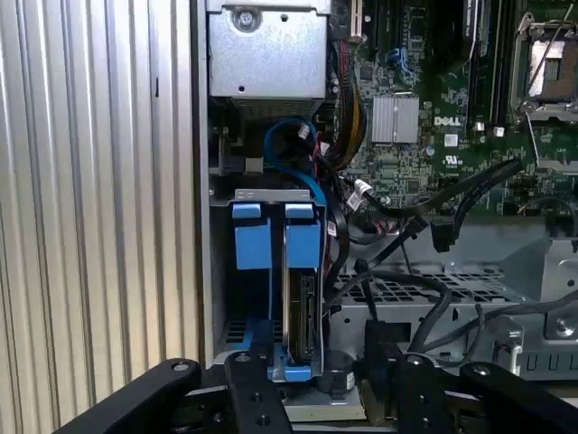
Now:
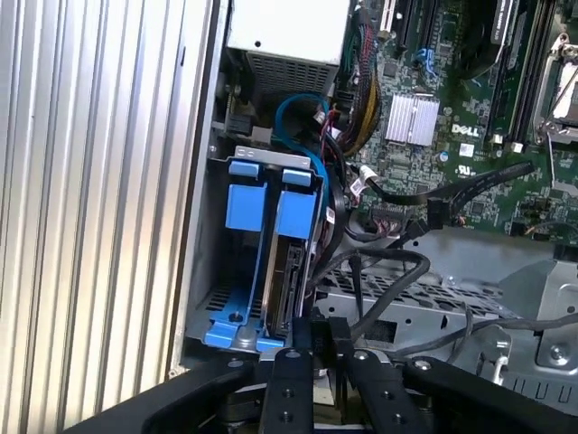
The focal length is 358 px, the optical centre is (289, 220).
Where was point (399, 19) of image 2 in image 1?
[368, 22]
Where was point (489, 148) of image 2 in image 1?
[473, 135]
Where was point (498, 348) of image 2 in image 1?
[512, 338]
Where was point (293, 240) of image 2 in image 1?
[304, 270]
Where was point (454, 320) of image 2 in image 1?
[464, 311]
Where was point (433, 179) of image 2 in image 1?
[423, 173]
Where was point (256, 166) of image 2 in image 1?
[258, 206]
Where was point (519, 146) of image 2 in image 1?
[501, 129]
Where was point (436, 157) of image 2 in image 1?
[423, 152]
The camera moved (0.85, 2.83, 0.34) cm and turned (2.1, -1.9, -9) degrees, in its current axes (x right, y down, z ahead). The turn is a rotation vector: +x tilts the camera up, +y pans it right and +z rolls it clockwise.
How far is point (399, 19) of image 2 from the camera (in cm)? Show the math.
Match in image 1: (368, 22)
Lens distortion: small
Without the rotation = (368, 22) rotated by (-2.1, 1.9, 9) degrees = (408, 52)
Parallax in y = 52 − 19 = 33 px
Pixels from centre = 52 − 220 = -168 px
Depth = (focal length × move down − pixels from centre × move ahead) ÷ parallax = (358 × 2.83 − (-168) × 0.34) ÷ 33 = (1013.14 − (-57.12)) ÷ 33 = 1070.26 ÷ 33 = 32.4 cm
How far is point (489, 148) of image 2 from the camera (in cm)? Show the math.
Match in image 1: (473, 135)
Lens distortion: small
Without the rotation = (473, 135) rotated by (-2.1, 1.9, 9) degrees = (497, 178)
Parallax in y = 178 − 148 = 30 px
Pixels from centre = 178 − 220 = -42 px
Depth = (focal length × move down − pixels from centre × move ahead) ÷ parallax = (358 × 2.83 − (-42) × 0.34) ÷ 30 = (1013.14 − (-14.28)) ÷ 30 = 1027.42 ÷ 30 = 34.2 cm
